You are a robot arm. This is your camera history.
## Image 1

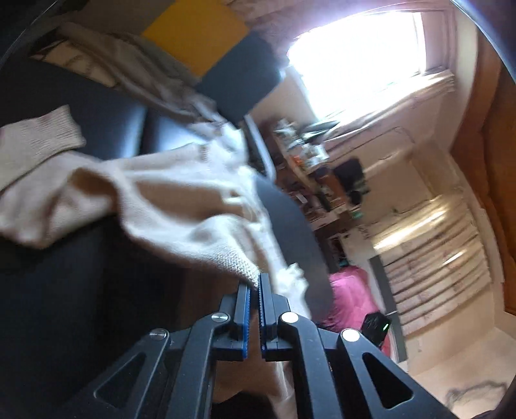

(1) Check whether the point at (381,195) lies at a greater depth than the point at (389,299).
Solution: Yep.
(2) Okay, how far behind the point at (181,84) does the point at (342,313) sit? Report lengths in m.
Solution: 0.40 meters.
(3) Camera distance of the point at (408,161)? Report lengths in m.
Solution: 2.31 meters.
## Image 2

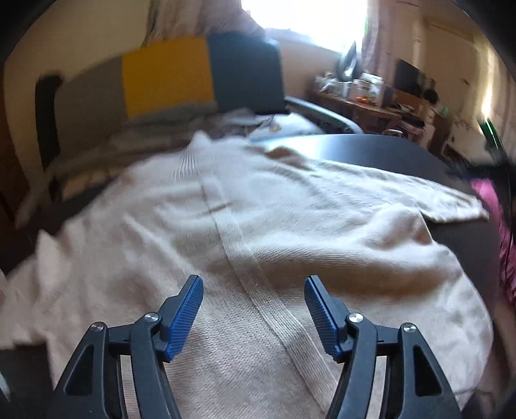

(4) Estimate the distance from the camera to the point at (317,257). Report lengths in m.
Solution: 0.15 meters.
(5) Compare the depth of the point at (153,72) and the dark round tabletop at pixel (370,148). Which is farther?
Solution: The point at (153,72).
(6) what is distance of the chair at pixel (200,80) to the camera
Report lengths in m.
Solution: 0.65 meters.
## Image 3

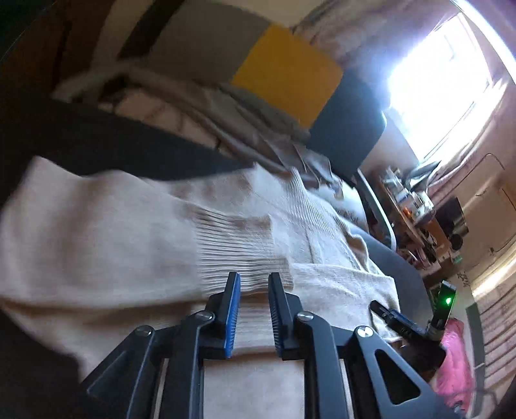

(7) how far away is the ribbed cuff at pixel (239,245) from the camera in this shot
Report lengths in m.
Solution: 0.20 meters.
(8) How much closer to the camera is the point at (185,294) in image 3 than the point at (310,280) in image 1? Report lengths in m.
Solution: 0.51 meters.
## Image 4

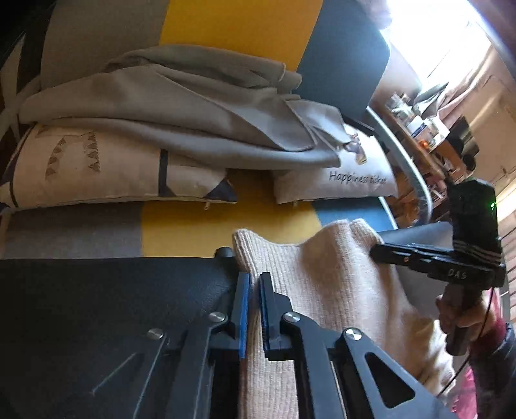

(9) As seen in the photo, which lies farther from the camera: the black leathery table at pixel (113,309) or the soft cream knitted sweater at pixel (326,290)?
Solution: The soft cream knitted sweater.
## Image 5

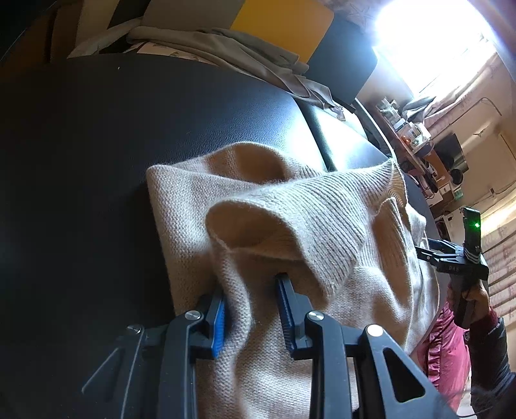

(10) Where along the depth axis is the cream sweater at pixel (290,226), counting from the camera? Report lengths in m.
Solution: 0.11 meters.
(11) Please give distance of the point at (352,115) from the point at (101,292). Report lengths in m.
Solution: 1.04 meters.
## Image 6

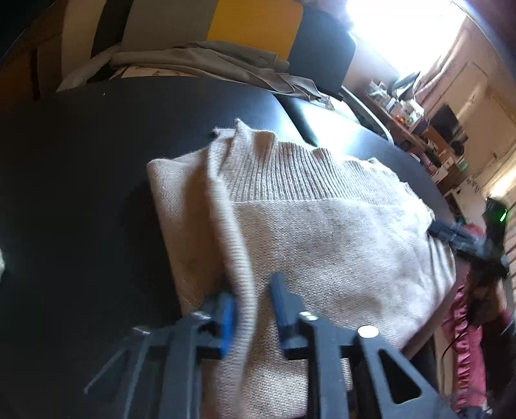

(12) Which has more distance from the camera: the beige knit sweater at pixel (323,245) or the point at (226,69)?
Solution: The point at (226,69).
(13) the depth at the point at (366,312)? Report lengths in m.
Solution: 0.13 meters.
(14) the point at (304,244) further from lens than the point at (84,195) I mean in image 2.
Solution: Nope.
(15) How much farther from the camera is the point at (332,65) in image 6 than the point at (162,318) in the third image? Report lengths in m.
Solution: 0.57 meters.
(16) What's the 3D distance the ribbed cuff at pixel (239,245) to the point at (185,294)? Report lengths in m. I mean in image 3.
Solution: 0.08 meters.
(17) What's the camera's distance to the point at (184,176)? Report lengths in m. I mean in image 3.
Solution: 0.23 meters.
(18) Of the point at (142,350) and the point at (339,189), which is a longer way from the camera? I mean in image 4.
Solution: The point at (339,189).
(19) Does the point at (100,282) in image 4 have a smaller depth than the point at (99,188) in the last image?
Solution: Yep.
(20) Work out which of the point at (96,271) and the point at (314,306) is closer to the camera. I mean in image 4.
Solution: The point at (96,271).
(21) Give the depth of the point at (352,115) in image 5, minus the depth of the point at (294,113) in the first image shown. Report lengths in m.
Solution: -0.58 meters.
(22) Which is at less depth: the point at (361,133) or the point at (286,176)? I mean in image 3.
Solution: The point at (286,176).
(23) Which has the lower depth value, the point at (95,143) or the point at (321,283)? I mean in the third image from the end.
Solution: The point at (321,283).
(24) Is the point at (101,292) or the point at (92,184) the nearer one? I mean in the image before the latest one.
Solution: The point at (101,292).
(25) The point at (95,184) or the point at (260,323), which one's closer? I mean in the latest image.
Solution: The point at (260,323).
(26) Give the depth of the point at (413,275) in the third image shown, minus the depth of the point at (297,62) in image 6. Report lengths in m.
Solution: -0.11 meters.
